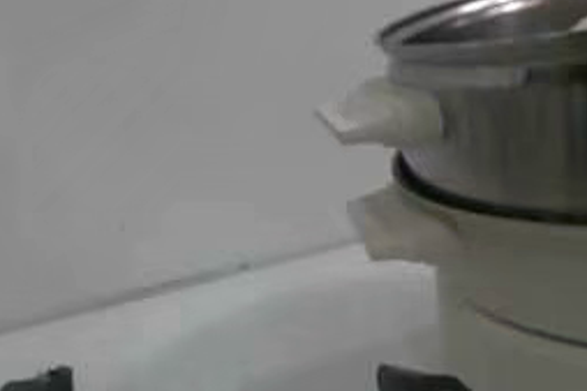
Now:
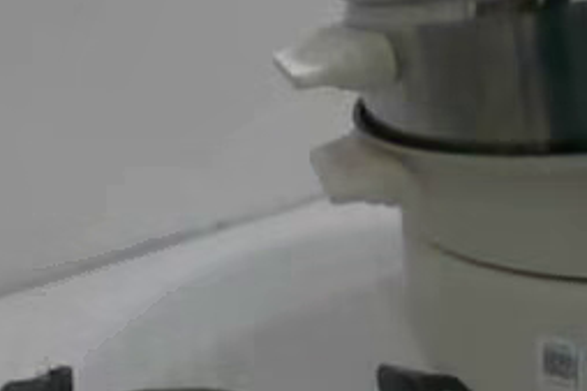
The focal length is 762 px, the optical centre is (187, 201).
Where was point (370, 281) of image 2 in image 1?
[397, 333]
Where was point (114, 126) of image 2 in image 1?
[142, 164]
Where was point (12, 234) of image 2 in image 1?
[35, 268]
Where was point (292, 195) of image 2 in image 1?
[318, 239]
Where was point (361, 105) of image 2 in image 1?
[400, 158]
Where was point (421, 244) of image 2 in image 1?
[462, 305]
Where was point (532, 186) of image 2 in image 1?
[580, 255]
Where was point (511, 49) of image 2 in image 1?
[564, 118]
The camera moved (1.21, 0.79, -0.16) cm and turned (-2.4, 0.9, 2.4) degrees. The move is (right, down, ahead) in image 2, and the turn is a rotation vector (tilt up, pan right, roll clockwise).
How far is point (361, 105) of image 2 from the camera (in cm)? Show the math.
Match in image 1: (400, 158)
Lens distortion: small
With the camera's turn undone = (400, 158) rotated by (2.4, -0.9, -2.4) degrees = (385, 118)
Shift in x = 385 − 361 = 24 px
Pixels from centre = 385 − 187 = 198 px
Depth = (focal length × move right − pixels from centre × move ahead) ÷ shift = (762 × 1.21 − 198 × (-0.16)) ÷ 24 = (922.02 − (-31.68)) ÷ 24 = 953.7 ÷ 24 = 39.7 cm
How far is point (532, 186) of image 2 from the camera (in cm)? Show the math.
Match in image 1: (580, 255)
Lens distortion: small
With the camera's turn undone = (580, 255) rotated by (2.4, -0.9, -2.4) degrees = (566, 207)
Shift in x = 566 − 532 = 34 px
Pixels from centre = 566 − 187 = 379 px
Depth = (focal length × move right − pixels from centre × move ahead) ÷ shift = (762 × 1.21 − 379 × (-0.16)) ÷ 34 = (922.02 − (-60.64)) ÷ 34 = 982.66 ÷ 34 = 28.9 cm
